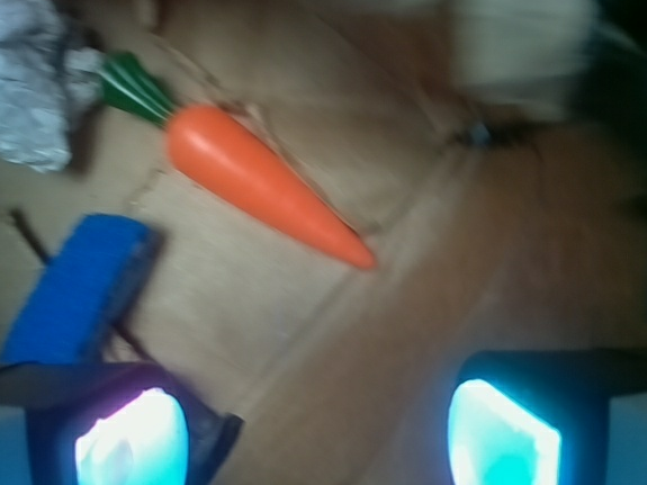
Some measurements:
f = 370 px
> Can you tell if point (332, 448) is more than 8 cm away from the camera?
Yes
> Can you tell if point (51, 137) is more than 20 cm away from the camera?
No
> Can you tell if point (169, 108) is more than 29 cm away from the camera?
No
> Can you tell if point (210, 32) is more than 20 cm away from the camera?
No
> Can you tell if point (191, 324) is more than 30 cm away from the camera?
No
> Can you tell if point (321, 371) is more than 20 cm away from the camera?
No
